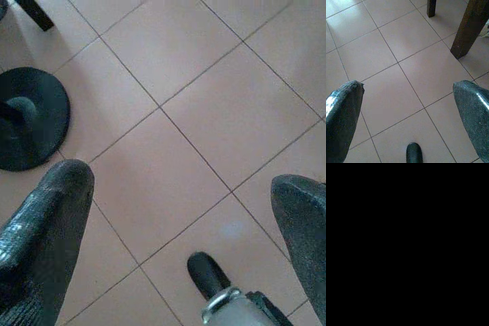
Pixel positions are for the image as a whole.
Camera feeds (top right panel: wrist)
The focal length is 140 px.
Pixel (368, 67) appears at a camera distance of 0.780 m.
Between the table leg at (472, 27) and pixel (457, 63), the greater distance from the camera belongs to pixel (457, 63).
From the lens, pixel (344, 111) is about 0.070 m away.
From where the picture was taken, pixel (374, 6) is about 0.922 m away.
Looking through the camera, pixel (345, 24) is about 0.901 m away.
The range from the camera to pixel (398, 15) is 0.877 m.
The camera sees pixel (391, 11) at a depth of 0.893 m.
